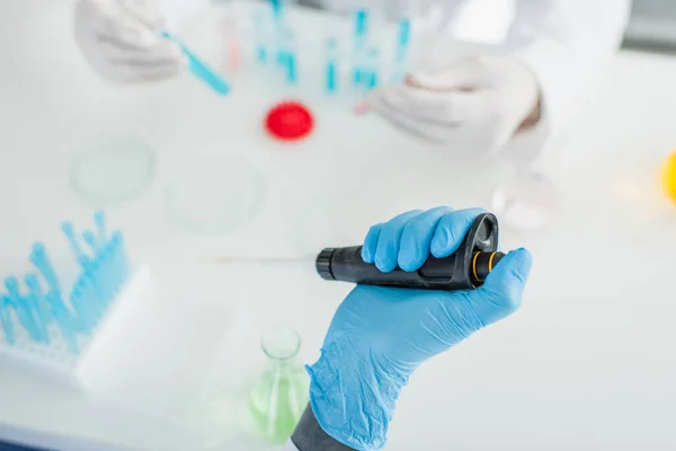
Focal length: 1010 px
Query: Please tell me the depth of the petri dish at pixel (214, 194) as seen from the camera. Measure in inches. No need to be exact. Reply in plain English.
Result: About 41 inches.
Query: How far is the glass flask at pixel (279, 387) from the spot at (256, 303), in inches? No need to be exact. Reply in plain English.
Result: ~4 inches
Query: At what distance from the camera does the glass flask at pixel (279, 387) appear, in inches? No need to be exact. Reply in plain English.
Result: 34 inches, roughly.
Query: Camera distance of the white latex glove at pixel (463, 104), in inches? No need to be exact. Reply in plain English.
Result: Maybe 38 inches.
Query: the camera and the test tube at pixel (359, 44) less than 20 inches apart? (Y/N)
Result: N.
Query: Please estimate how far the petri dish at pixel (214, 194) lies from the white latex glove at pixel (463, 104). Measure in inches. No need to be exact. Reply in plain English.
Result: I get 11 inches.
